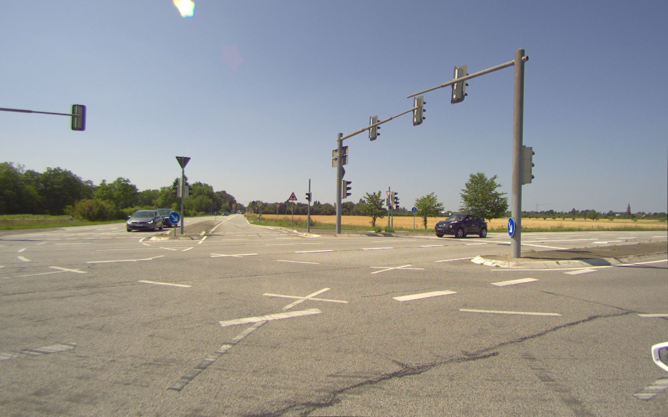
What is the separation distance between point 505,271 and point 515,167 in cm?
375

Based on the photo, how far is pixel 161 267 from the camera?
26.3 feet

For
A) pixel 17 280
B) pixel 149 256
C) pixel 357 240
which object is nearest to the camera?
pixel 17 280

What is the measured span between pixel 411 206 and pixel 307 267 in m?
33.8

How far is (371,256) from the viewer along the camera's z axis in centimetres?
1067

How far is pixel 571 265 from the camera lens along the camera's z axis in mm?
9879

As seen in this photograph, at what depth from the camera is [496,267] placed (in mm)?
9128

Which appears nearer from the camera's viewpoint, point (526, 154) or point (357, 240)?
point (526, 154)

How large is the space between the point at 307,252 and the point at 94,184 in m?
64.1

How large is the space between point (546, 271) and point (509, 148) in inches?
155

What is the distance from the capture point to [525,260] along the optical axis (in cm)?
983

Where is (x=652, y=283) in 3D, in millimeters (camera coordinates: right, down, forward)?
(6973, 1539, 7569)

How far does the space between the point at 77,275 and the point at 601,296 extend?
10342 millimetres

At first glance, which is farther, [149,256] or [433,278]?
[149,256]

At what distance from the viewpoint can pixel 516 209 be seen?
422 inches

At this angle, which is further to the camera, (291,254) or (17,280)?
(291,254)

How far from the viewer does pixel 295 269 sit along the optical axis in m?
8.20

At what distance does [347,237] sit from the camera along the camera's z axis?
59.2ft

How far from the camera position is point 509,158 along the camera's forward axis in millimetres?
10746

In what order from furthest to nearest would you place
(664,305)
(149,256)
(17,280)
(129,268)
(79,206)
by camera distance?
(79,206) > (149,256) > (129,268) > (17,280) > (664,305)

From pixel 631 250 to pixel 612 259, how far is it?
266 centimetres

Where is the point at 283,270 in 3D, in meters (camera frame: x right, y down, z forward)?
(-1.24, 1.34, 8.00)

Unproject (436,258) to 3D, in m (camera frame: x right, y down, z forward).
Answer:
(3.11, 1.42, 10.67)
